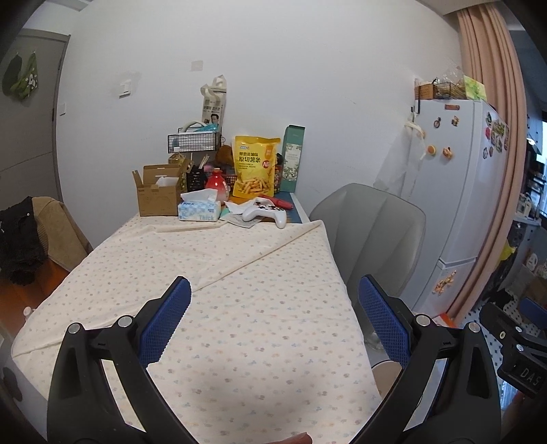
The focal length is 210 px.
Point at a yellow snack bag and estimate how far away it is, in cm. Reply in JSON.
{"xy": [255, 159], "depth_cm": 90.1}
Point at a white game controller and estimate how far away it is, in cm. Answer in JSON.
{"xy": [261, 208], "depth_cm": 72.8}
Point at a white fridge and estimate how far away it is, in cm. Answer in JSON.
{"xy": [441, 190], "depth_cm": 84.4}
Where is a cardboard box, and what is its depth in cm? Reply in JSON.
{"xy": [156, 201], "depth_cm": 67.6}
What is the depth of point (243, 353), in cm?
28.3
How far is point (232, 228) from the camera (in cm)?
67.2
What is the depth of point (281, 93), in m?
0.975
